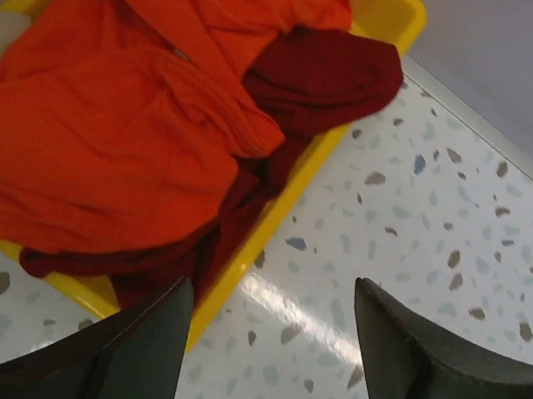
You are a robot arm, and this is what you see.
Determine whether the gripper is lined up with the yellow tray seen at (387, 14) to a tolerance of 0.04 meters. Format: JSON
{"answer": false}
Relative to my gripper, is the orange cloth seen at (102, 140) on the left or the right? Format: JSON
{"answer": "left"}
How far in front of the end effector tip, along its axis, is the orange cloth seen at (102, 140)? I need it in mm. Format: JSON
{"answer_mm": 134}
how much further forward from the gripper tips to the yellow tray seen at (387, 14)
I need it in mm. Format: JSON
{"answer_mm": 306}
